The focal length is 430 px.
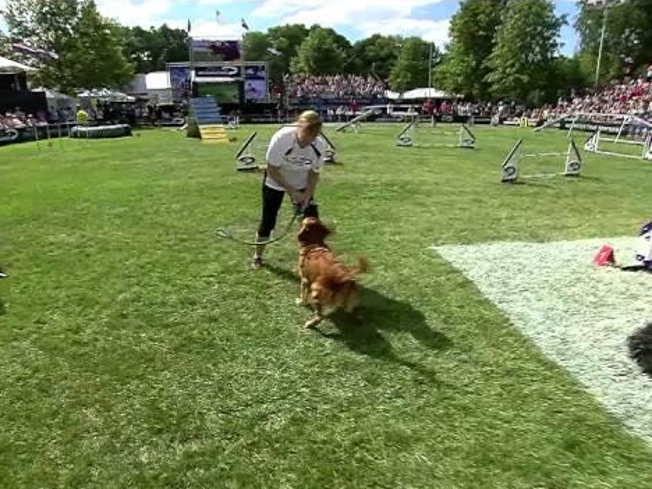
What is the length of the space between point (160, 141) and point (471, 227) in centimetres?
1994

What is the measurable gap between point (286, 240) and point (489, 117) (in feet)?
114

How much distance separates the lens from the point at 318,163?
4.88 m

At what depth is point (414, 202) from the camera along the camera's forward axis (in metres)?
8.97

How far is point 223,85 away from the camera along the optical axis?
4612 cm

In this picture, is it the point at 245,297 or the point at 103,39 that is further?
the point at 103,39

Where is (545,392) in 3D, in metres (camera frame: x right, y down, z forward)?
(1.60, 1.08, 3.15)

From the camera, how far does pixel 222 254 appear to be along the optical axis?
6011 millimetres

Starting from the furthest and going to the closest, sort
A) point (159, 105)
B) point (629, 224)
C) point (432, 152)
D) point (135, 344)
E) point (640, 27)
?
point (159, 105), point (432, 152), point (629, 224), point (135, 344), point (640, 27)

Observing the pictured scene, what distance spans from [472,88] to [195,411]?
30160 millimetres

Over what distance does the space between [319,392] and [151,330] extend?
1.85 m

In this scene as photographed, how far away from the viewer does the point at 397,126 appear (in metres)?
34.9

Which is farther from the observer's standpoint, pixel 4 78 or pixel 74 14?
pixel 4 78

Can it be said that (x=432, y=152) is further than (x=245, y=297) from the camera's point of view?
Yes

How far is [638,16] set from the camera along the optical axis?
2043mm

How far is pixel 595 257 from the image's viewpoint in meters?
5.63

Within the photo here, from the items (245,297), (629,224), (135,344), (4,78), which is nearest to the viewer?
(135,344)

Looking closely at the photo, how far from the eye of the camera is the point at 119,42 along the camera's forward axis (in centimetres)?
3307

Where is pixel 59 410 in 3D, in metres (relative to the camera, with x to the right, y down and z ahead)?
(-1.87, 1.16, 3.00)

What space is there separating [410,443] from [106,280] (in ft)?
13.6

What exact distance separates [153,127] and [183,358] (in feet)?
121

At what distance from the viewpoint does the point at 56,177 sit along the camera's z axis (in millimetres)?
12568

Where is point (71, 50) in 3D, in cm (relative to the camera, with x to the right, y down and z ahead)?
(-1255, -954, 2135)
